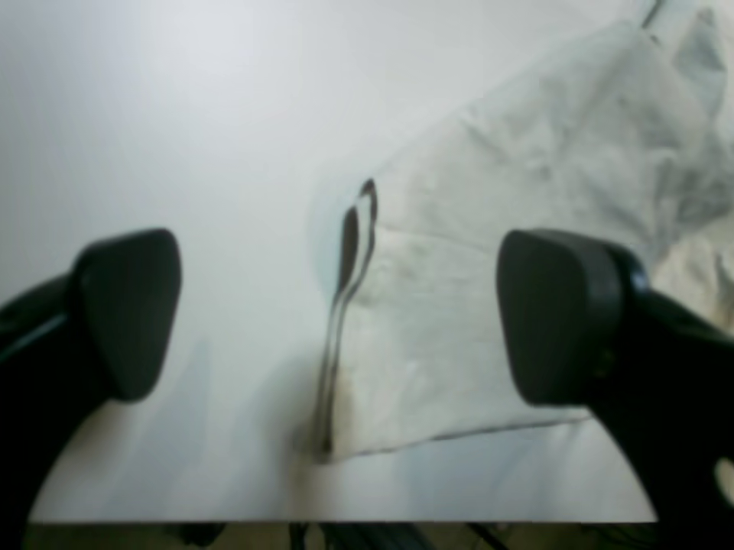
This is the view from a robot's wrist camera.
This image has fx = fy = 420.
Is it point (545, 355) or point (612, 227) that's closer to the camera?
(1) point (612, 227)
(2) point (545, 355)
2
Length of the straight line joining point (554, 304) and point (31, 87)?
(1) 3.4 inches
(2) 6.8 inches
2
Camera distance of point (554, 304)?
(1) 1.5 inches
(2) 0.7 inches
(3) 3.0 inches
3
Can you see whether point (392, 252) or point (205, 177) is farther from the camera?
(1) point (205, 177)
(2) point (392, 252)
2
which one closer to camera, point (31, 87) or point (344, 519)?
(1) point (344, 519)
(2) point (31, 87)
2
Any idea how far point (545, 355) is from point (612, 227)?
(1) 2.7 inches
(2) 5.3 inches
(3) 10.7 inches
3
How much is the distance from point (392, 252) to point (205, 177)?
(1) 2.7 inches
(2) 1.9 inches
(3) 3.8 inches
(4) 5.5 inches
3
